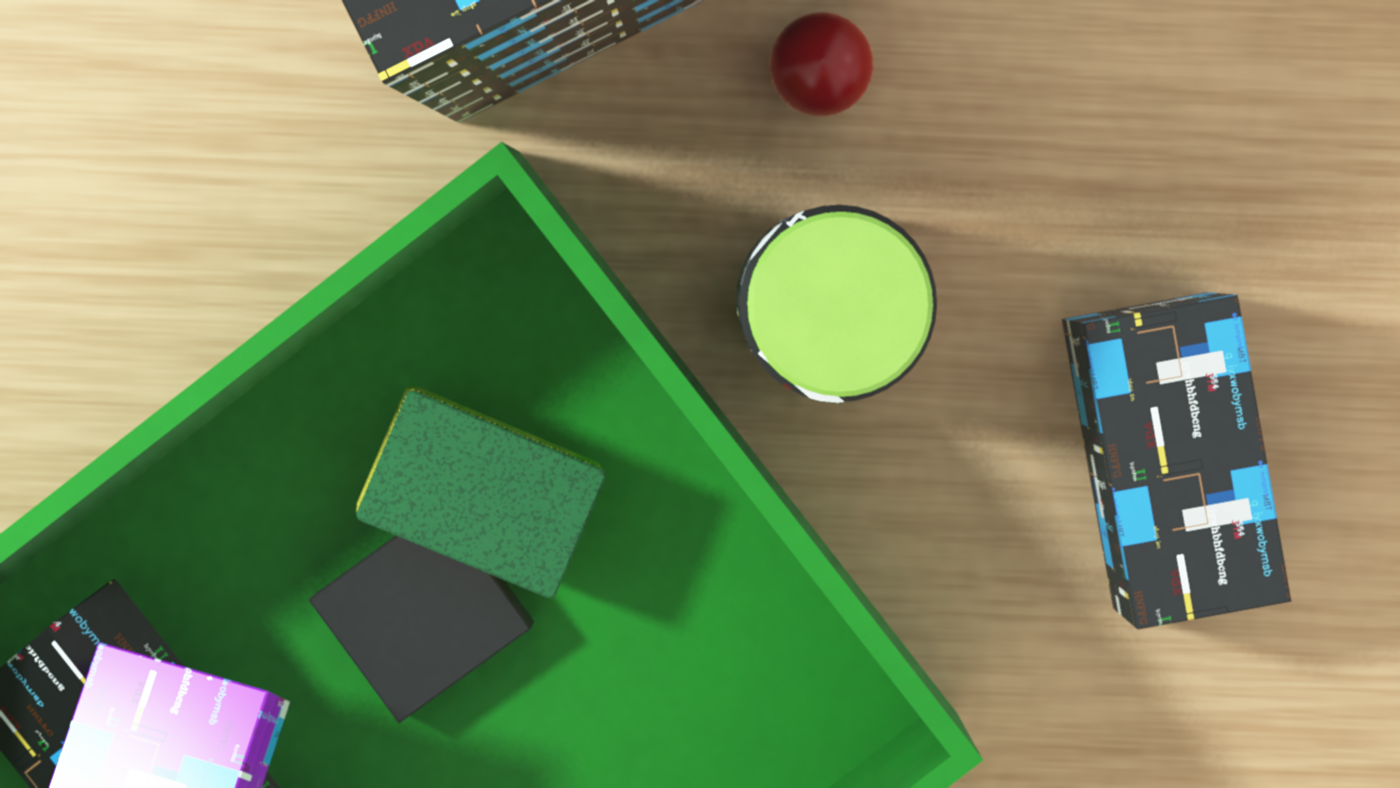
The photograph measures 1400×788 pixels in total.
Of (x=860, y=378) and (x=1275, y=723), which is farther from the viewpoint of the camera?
(x=1275, y=723)

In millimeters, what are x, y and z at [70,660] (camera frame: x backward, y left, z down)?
(-1206, 246, 104)

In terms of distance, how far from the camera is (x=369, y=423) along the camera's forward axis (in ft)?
4.246

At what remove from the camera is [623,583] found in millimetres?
1297

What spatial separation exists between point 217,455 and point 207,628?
73mm

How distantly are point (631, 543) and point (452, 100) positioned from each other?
225mm

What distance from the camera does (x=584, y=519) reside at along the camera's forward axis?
1.240 metres

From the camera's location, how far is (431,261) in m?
1.291

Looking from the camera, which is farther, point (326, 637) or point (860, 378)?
point (326, 637)

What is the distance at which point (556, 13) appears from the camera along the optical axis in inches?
40.77

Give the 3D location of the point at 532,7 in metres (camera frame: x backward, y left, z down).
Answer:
(-0.982, 0.053, -0.123)

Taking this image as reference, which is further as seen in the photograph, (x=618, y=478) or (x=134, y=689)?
(x=618, y=478)

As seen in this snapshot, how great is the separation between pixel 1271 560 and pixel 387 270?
37.0 centimetres

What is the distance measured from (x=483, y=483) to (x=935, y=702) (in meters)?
0.202

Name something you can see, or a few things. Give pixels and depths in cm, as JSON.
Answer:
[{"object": "jar", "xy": [837, 302], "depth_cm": 115.5}, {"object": "box", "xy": [418, 621], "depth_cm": 127.1}]

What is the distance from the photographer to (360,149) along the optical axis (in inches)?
50.85

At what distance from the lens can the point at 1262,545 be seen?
1225mm

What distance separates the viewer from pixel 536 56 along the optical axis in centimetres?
116.0
